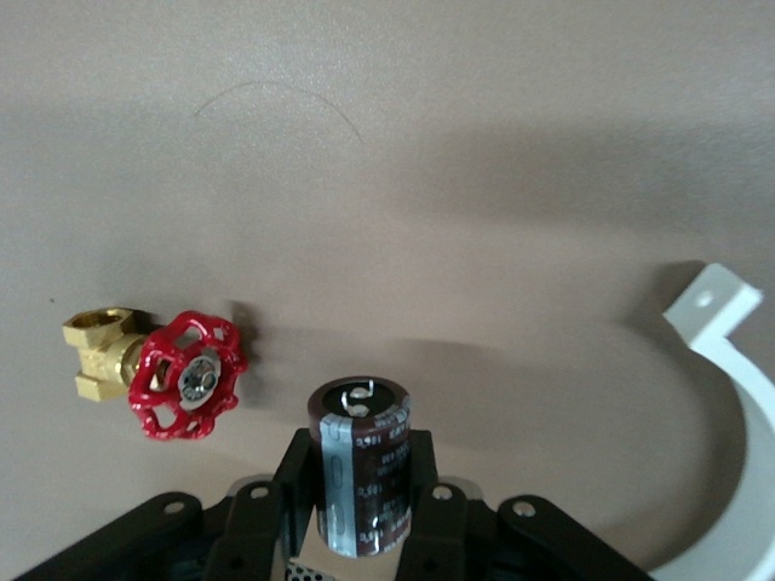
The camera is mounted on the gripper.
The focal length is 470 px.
Prompt: Does the width of the upright capacitor at (361, 466) exceed 1 centimetre? Answer yes or no.
Response: Yes

Prompt: The upright capacitor at (361, 466) — how long is it (cm)? Roughly is fine.
Response: 5 centimetres

Prompt: the depth at the upright capacitor at (361, 466) (cm)? Roughly is fine.
Response: 13 centimetres

